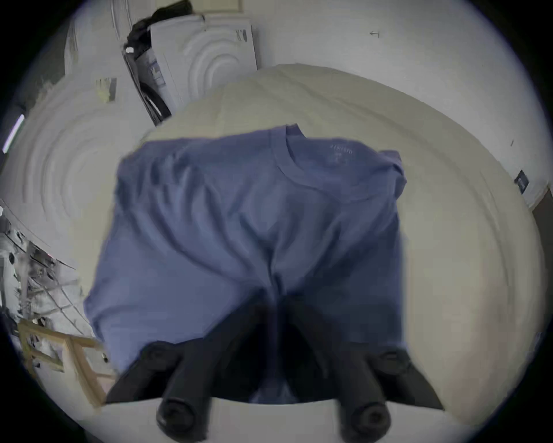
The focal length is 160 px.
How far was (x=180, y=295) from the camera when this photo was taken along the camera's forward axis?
0.401 feet

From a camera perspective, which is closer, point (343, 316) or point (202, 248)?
point (343, 316)

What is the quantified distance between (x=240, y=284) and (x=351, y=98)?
406mm

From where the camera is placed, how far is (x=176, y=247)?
0.138 metres

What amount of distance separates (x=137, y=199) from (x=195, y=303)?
0.155m

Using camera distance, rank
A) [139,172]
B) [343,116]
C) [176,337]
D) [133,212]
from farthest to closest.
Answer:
1. [343,116]
2. [139,172]
3. [133,212]
4. [176,337]

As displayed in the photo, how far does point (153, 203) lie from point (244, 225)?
12.2 centimetres

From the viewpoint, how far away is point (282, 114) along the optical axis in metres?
0.230

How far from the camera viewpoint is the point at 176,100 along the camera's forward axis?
1.281 feet

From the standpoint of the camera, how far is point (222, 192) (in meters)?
0.156

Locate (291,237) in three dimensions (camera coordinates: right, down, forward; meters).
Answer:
(0.012, 0.012, 0.131)

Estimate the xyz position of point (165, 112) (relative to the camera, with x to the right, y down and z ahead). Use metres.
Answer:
(-0.402, -0.398, 0.410)

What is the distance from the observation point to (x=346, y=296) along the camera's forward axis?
0.117 m

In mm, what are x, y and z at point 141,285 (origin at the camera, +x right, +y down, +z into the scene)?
(-142, 66, 124)

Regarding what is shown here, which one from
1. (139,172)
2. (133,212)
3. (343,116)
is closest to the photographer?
(133,212)

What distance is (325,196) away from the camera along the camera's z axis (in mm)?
143

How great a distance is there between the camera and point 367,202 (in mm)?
134

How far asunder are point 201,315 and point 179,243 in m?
0.071

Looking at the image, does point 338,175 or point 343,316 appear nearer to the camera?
point 343,316

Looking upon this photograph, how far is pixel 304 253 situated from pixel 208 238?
84 mm

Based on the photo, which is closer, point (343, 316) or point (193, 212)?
point (343, 316)

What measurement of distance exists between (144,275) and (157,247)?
3.5cm

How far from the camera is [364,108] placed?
238mm
